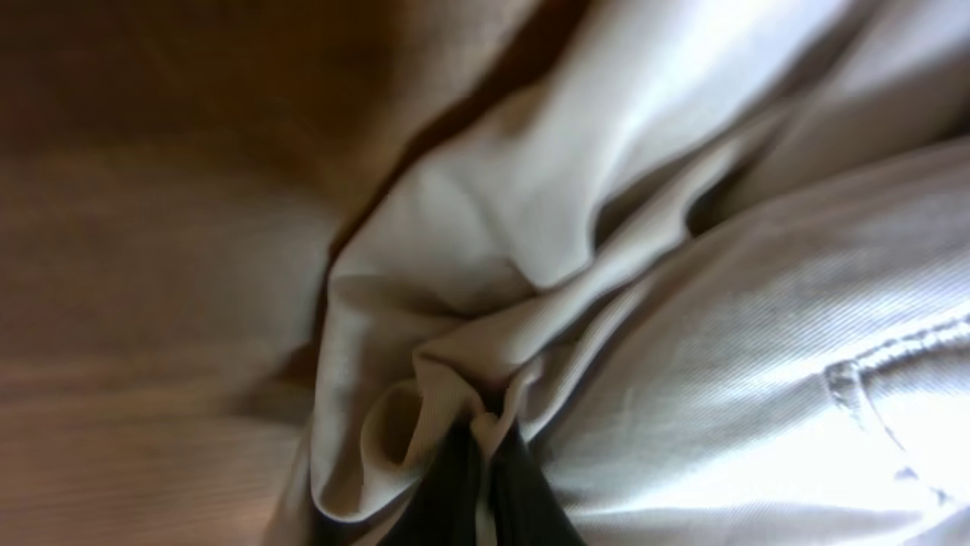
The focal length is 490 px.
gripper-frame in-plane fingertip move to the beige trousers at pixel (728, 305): 50mm right, 23mm up
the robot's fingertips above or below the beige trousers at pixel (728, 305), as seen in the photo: below
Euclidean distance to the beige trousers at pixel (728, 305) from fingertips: 57mm
